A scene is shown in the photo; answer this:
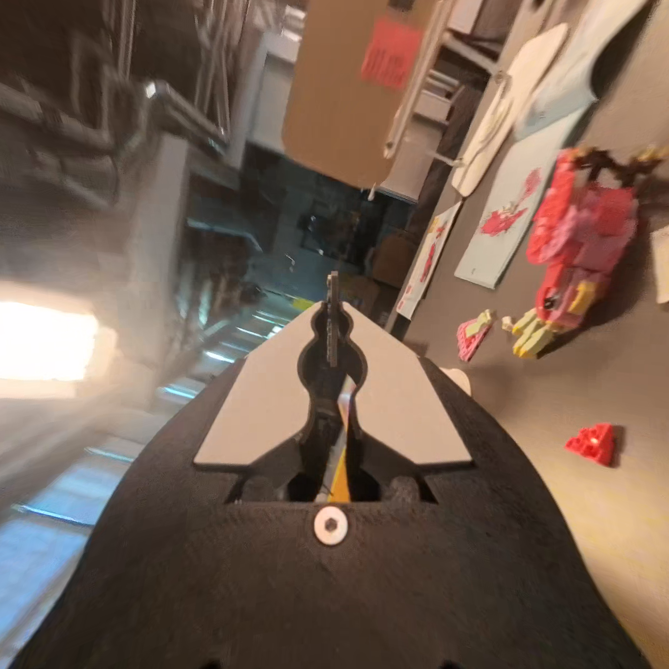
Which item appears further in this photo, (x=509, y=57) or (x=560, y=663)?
(x=509, y=57)

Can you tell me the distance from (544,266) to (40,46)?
326.8cm

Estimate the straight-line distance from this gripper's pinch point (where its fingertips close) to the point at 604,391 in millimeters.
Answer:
189

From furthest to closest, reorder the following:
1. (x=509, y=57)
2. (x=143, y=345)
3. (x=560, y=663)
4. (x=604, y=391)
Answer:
1. (x=143, y=345)
2. (x=509, y=57)
3. (x=604, y=391)
4. (x=560, y=663)

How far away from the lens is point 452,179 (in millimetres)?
624

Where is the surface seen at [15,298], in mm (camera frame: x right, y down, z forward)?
(-838, -94, 737)

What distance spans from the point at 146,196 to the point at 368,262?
2.62m

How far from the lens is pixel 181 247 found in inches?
139.34

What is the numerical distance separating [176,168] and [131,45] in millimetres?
834

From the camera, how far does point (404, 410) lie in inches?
3.05

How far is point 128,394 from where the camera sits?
10.764 ft

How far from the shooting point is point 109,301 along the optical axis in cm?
266.7

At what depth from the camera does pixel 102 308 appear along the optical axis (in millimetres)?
2649

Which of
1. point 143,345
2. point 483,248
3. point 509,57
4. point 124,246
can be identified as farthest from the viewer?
point 143,345

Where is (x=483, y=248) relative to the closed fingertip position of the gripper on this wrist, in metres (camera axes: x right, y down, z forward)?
(0.208, -0.105, 0.242)

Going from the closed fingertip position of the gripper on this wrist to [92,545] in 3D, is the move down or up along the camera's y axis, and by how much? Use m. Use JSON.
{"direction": "down", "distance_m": 0.053}

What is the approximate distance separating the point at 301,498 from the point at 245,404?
0.59 m

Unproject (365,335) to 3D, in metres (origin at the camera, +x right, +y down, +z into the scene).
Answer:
(0.012, 0.000, 0.108)

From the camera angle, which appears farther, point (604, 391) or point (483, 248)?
point (483, 248)

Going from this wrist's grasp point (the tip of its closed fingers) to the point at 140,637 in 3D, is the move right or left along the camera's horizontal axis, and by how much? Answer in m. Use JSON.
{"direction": "left", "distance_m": 0.027}

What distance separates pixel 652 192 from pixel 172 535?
323 millimetres

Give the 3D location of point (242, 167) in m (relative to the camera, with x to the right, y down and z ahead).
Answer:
(-1.184, -2.147, 3.606)

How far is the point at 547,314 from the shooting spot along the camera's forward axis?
217mm

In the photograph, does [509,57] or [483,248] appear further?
[509,57]

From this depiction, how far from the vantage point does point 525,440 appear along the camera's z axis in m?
0.23

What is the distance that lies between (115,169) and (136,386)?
2224 mm

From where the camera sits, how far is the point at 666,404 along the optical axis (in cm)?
15.3
